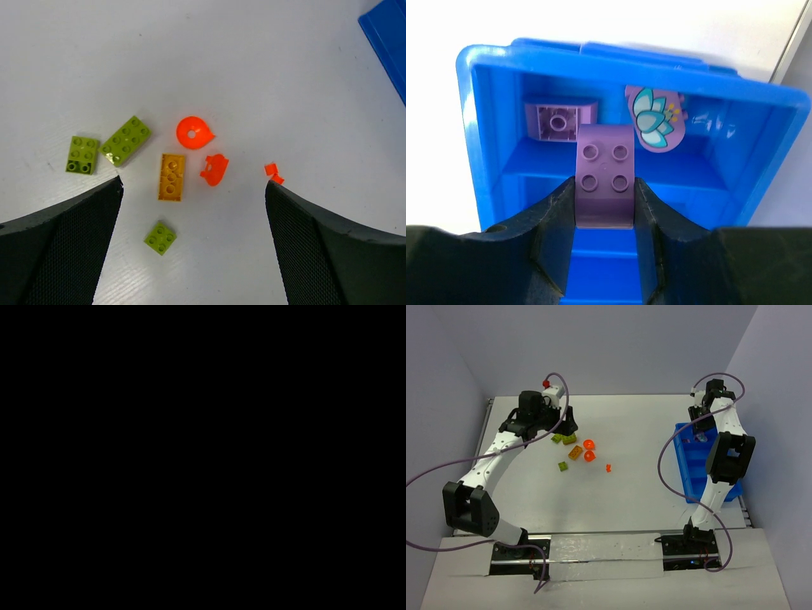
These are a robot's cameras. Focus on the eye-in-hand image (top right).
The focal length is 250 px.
Along the gripper's pointing direction, the blue tray near (x=477, y=127) lies ahead of the fingertips by 1.6 centimeters.
The picture puts the purple brick near (x=604, y=184) at a depth of 13.5 centimeters.
To grasp the blue tray near (x=477, y=127), the jaws have to slide left.
